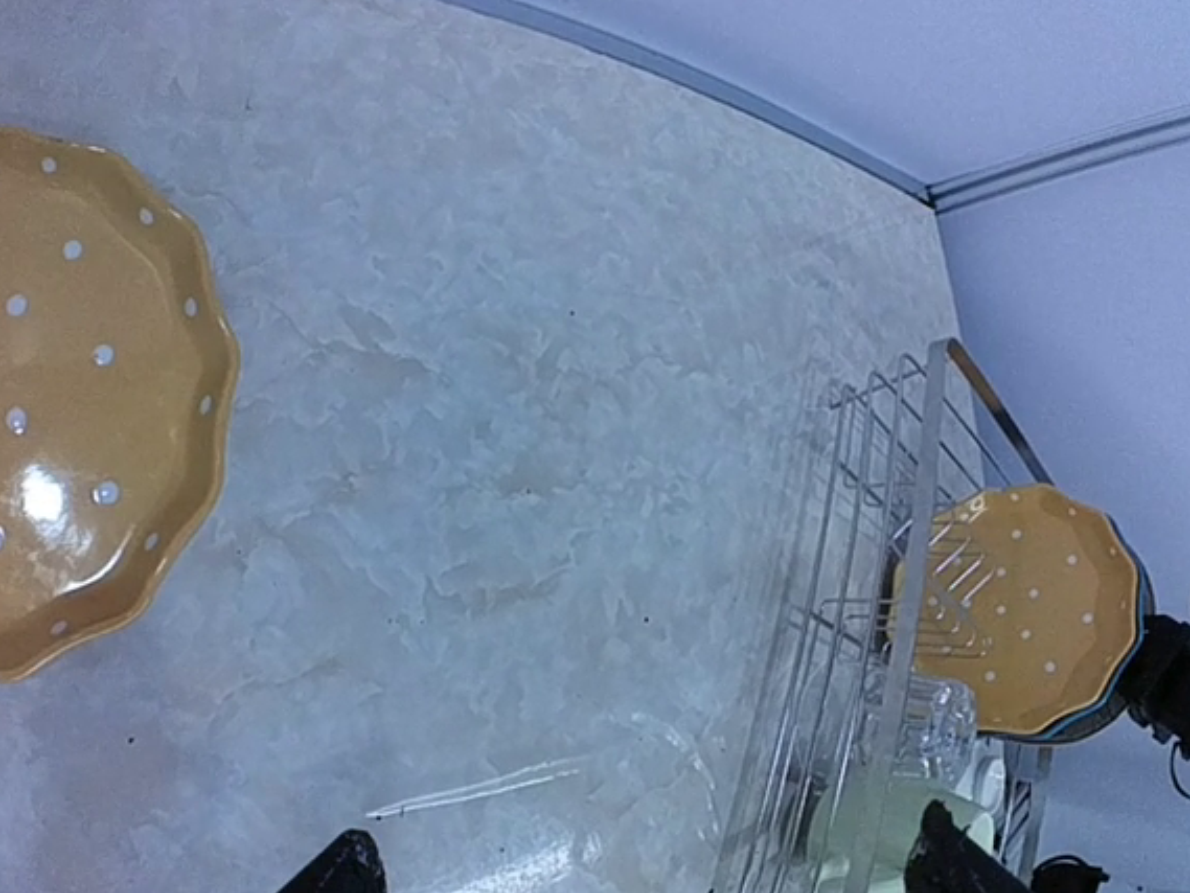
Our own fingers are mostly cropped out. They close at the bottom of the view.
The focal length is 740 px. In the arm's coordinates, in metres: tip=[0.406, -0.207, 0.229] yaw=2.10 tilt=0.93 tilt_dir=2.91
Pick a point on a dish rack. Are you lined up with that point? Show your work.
Dish rack: pixel (812, 718)
Where the gripper would land if lowered vertically: (261, 709)
Gap right in the picture ≈ 0.358 m
Gap up in the picture ≈ -0.038 m
Picture right, in the arm's axes = (cos(yaw), sin(yaw)) = (cos(2.10), sin(2.10)) = (-0.505, 0.863)
Picture up, in the arm's axes = (-sin(yaw), cos(yaw)) = (-0.863, -0.505)
Move = gap right * picture right + gap up * picture up = 0.358 * (-0.505, 0.863) + (-0.038) * (-0.863, -0.505) = (-0.148, 0.328) m
New position = tip + move = (0.406, -0.207) + (-0.148, 0.328) = (0.258, 0.121) m
Distance to move = sqrt((-0.148)^2 + 0.328^2) = 0.360 m
Lined up (within 0.02 m)? 0.360 >= 0.02, so no
